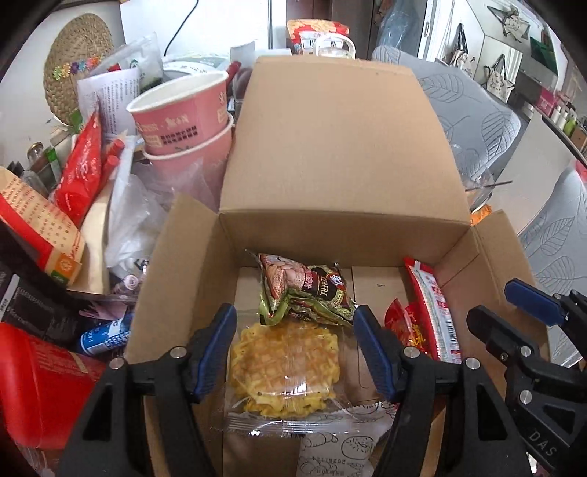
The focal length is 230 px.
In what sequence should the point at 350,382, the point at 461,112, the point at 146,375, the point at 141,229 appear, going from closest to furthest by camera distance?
1. the point at 146,375
2. the point at 141,229
3. the point at 350,382
4. the point at 461,112

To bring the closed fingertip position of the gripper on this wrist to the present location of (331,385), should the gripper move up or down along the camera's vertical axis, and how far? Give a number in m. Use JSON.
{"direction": "down", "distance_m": 0.064}

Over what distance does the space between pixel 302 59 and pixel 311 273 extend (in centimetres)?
27.5

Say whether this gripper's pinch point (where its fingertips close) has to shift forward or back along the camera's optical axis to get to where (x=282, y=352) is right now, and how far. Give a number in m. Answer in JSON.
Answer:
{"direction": "forward", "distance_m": 0.024}

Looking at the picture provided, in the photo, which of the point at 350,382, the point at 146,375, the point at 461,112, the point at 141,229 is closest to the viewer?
the point at 146,375

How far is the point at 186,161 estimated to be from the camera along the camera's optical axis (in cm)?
14.5

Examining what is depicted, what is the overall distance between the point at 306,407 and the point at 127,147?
0.26 m

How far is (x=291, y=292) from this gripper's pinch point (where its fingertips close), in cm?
3.4

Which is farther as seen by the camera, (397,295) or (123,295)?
(397,295)

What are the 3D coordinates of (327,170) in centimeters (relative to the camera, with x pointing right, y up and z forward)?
(2.8, 6.3, 17.4)

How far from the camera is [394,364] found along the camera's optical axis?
0.07 m

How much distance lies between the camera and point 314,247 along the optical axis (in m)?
0.20

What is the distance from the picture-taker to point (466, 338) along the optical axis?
15.9 centimetres

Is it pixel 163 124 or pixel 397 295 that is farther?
pixel 397 295

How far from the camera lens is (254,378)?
138 mm

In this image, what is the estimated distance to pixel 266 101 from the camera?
19.6cm

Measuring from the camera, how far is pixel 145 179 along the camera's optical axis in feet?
0.45

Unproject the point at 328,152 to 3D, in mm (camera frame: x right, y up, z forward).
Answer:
(31, 82, 178)

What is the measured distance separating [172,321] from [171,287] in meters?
0.02

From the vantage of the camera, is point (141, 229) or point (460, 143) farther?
point (460, 143)

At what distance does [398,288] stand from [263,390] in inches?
6.59

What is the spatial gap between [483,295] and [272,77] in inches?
12.56

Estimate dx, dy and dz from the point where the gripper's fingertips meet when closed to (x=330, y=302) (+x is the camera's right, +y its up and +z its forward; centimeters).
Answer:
(2.8, -0.5, 3.0)

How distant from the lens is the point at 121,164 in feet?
0.50

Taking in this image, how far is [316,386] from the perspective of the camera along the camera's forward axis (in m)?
0.14

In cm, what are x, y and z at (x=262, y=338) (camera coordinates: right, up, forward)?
(-2.3, -7.0, 16.5)

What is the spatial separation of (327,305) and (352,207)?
0.249 ft
